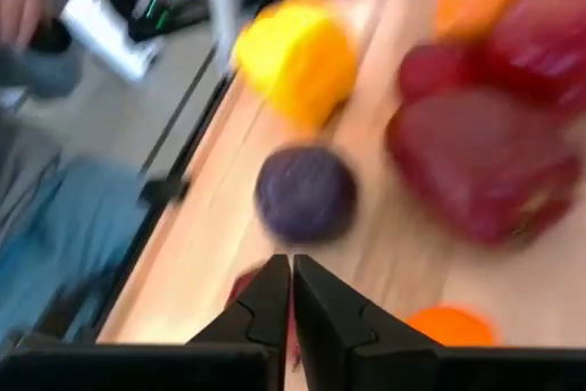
Question: If a scanner read this picture from top to bottom, which of the blocky yellow fruit at [292, 53] or the dark purple fruit at [306, 194] would get scanned last?
Answer: the dark purple fruit

Question: With a gradient filter shading the upper part of the frame, which of the dark purple fruit at [306, 194] or the blocky yellow fruit at [292, 53] receives heavier shading?
Answer: the blocky yellow fruit

